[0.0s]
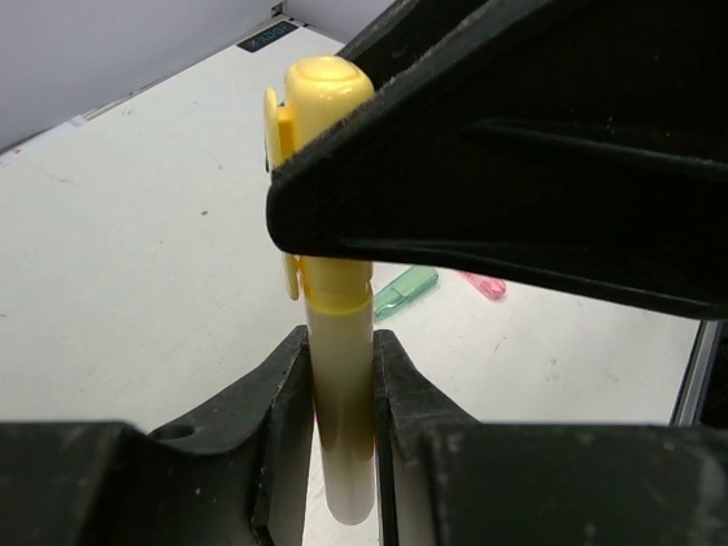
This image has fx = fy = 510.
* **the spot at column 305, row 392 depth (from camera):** 0.10 metres.
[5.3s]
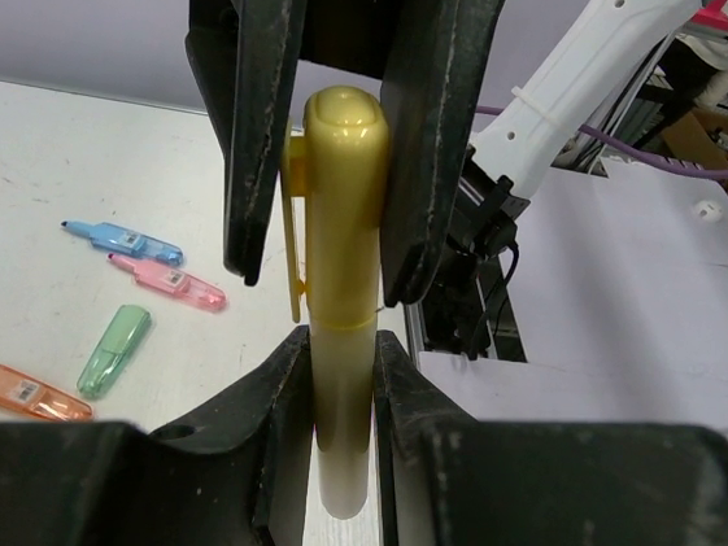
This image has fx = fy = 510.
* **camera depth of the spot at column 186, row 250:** 0.51 metres.
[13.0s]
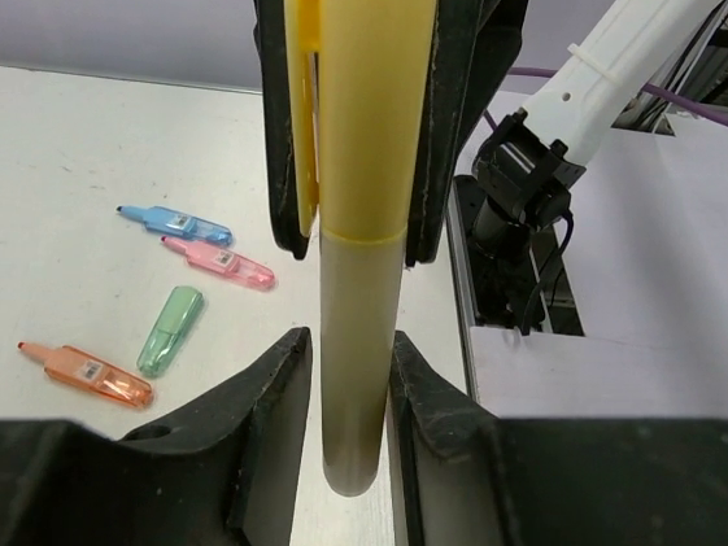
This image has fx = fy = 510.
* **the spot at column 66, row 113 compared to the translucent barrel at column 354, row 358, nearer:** The translucent barrel at column 354, row 358.
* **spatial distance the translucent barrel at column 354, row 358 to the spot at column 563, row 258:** 0.52 metres.
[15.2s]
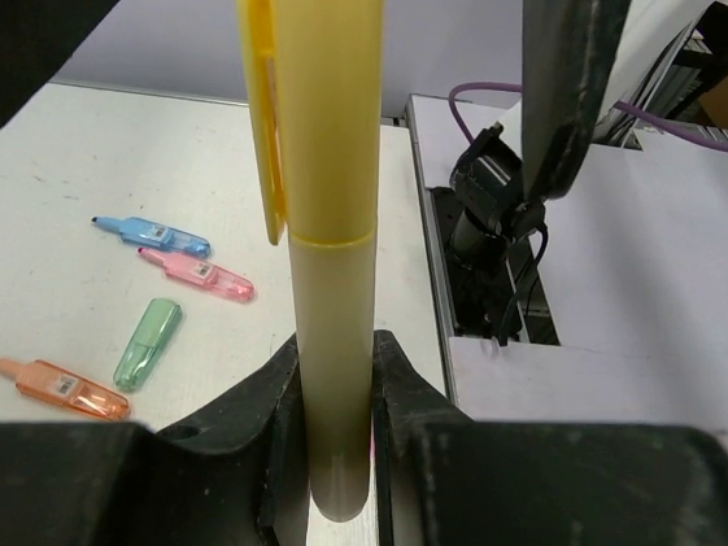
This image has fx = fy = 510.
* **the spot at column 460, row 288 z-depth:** 0.53 metres.
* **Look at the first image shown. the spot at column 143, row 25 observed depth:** 0.66 metres.
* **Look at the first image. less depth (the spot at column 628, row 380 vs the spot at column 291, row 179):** The spot at column 291, row 179.
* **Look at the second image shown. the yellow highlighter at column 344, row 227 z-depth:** 0.09 metres.
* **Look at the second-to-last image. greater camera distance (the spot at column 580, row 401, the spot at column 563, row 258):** The spot at column 563, row 258.
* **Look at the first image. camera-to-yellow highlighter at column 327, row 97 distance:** 0.09 metres.
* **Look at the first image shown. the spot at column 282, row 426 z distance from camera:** 0.08 metres.
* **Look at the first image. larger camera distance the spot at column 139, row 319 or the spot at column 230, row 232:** The spot at column 230, row 232.
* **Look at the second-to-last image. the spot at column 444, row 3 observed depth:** 0.08 metres.
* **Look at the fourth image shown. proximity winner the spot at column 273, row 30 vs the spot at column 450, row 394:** The spot at column 273, row 30.
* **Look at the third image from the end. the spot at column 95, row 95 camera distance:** 0.63 metres.
